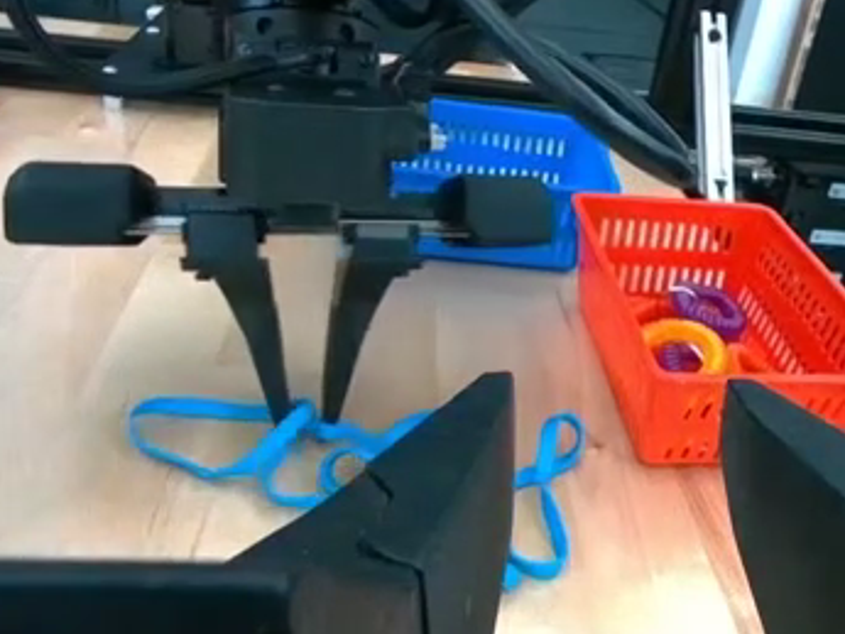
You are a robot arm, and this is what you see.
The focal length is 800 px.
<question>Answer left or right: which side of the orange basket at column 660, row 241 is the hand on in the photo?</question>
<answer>left</answer>
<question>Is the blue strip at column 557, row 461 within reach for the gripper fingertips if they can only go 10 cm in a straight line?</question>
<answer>no</answer>
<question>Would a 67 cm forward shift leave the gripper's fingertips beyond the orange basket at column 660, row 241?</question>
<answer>yes</answer>
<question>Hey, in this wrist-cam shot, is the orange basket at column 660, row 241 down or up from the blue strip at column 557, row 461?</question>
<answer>up</answer>
